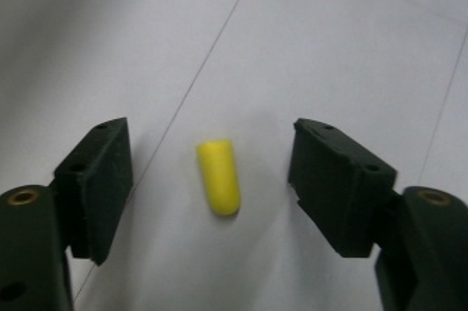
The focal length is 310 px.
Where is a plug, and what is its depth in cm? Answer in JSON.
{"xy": [219, 177], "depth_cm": 9.9}
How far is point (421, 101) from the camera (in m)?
0.120
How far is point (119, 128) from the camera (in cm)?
8.8
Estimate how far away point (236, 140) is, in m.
0.113
